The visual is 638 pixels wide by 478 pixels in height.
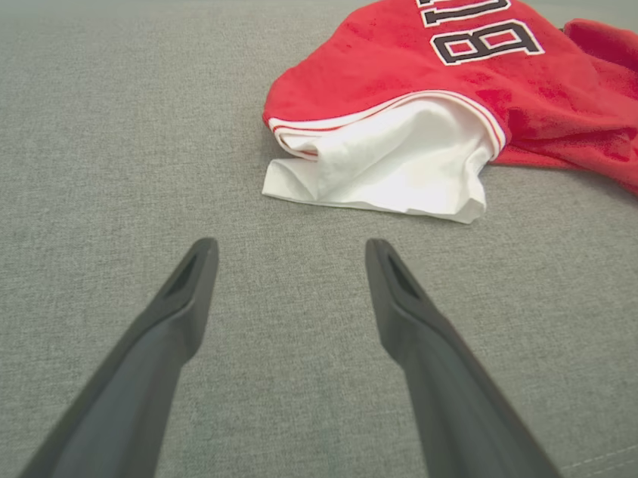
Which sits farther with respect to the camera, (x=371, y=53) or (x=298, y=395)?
(x=371, y=53)

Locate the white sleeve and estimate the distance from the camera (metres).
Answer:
(394, 166), 0.221 metres

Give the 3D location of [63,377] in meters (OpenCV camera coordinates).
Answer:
(-0.109, 0.060, 0.147)

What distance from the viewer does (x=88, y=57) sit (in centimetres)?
27.6

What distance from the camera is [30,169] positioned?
199 mm

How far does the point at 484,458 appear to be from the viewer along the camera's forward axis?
58 mm

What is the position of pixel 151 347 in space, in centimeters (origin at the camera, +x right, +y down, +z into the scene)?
(-3.2, 2.1, 6.8)

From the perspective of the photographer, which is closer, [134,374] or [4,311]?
[134,374]

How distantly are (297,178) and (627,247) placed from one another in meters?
0.198

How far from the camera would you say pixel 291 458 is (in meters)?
0.154

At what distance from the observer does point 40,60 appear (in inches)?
10.62

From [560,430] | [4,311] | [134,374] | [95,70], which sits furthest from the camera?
[95,70]

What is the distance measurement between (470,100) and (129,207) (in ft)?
0.669

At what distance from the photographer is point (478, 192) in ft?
0.685

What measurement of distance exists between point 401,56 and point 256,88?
104mm

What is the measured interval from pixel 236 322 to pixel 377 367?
6.8 centimetres

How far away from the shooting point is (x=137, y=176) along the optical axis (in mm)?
205

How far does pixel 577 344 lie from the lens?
0.651 ft
